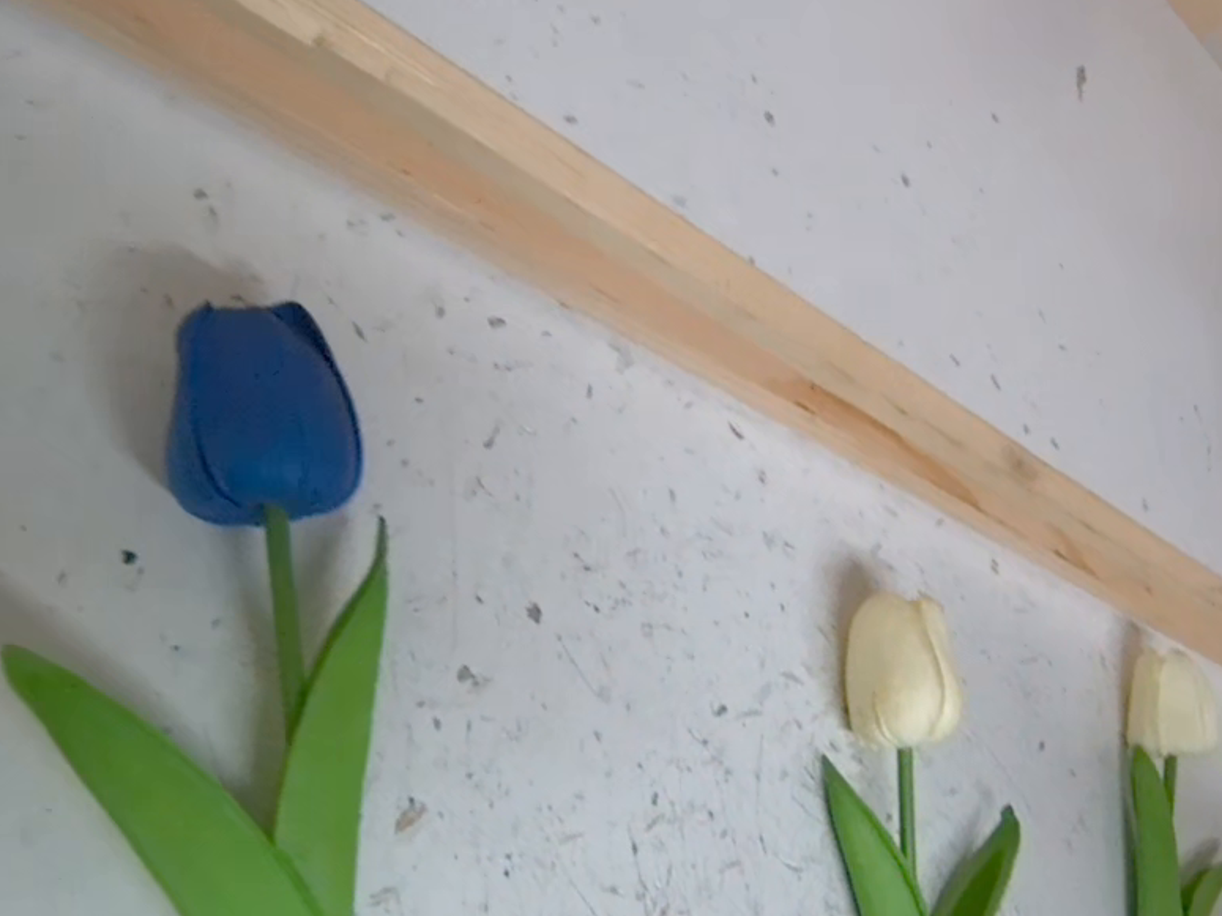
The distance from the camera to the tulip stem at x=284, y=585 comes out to 8.3 inches.
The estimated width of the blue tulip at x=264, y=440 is 1.3 inches.
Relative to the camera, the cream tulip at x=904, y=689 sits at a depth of 12.2 inches.
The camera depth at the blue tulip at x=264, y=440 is 7.8 inches.
